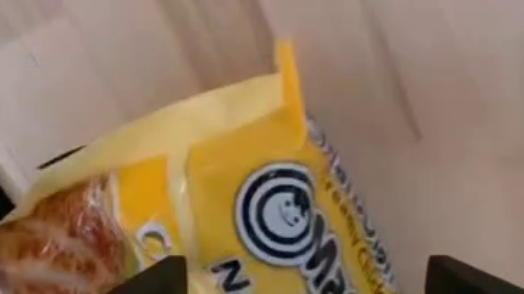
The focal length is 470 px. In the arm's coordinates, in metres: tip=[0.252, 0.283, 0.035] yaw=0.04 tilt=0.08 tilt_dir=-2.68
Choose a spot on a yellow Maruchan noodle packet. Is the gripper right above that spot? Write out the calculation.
Yellow Maruchan noodle packet: at (292, 277)
Where the gripper would land: (316, 269)
Error right in the picture ≈ -0.005 m
Error up in the picture ≈ -0.002 m
Picture right, in the arm's axes = (cos(yaw), sin(yaw)) = (cos(0.04), sin(0.04)) = (0.999, 0.040)
Picture up, in the arm's axes = (-sin(yaw), cos(yaw)) = (-0.040, 0.999)
Move = error right × picture right + error up × picture up = -0.005 × (0.999, 0.040) + (-0.002) × (-0.040, 0.999) = (-0.005, -0.002) m
Target = tip + move = (0.252, 0.283) + (-0.005, -0.002) = (0.247, 0.281) m
Distance to move = √((-0.005)² + (-0.002)²) = 0.005 m
Lined up (within 0.02 m)? 0.005 < 0.02, so yes
